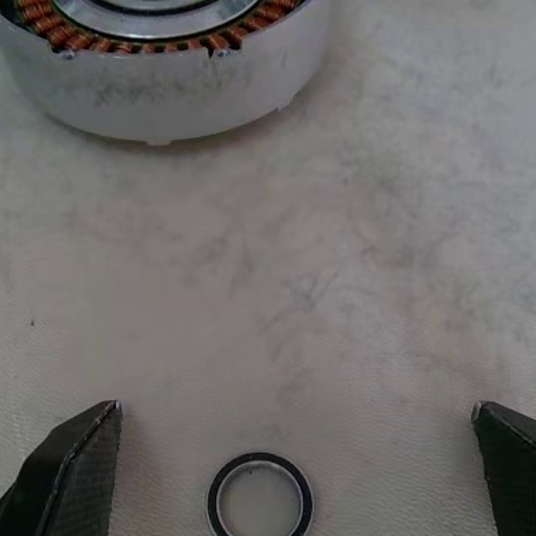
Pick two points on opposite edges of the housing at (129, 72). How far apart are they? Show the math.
Real size ≈ 7.1 cm
Opposite edges: (13, 72), (313, 72)
Apparent size = 313 - 13 = 300 px
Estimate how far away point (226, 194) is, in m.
0.134
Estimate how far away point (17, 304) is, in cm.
12.4
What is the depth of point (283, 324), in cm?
12.1
